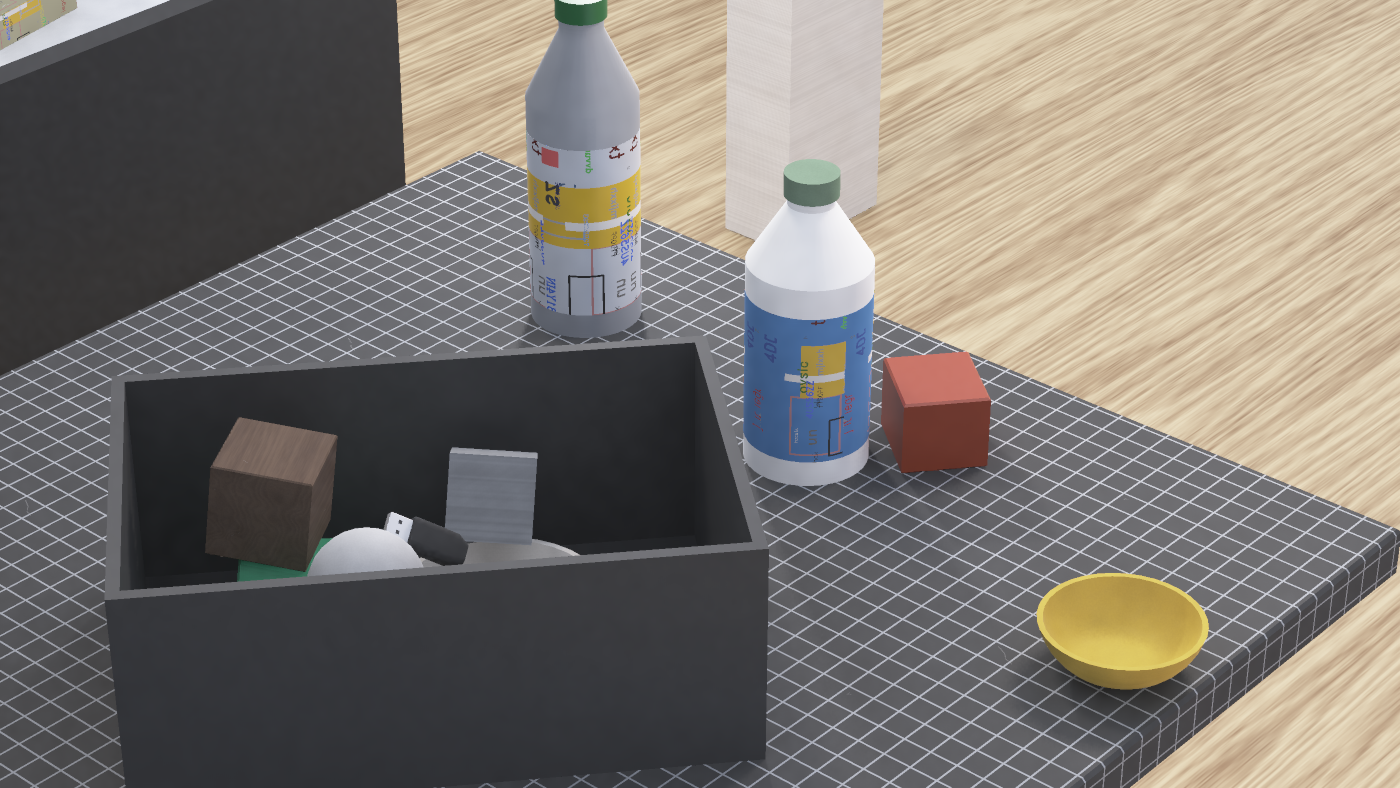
**Quick check: how far is the cube located at (270, 494) from the bowl located at (1122, 629)? Roughly is fine.**
About 0.4 m.

**In terms of distance from the camera, does the cube located at (270, 494) exceed the bottle located at (583, 180)? Yes or no?**
No

**I need to know: is pixel (373, 210) nearer the camera than the plug located at (428, 539) is? Yes or no?**
No

**When you look at this picture and think about how far things are from the camera, which would you say is nearer, pixel (428, 515) or pixel (1289, 734)?**
Pixel (428, 515) sits closer.

